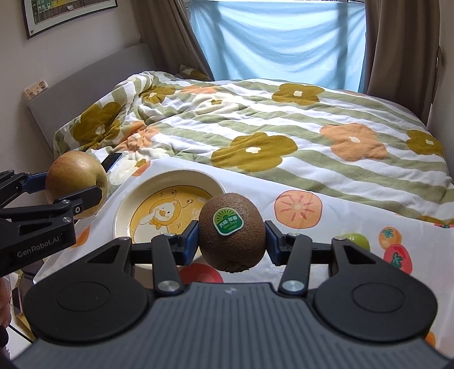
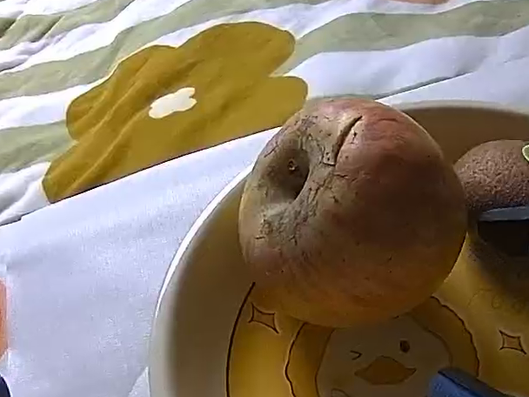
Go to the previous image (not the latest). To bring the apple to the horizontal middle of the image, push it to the right.
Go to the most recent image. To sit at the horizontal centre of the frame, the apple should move left.
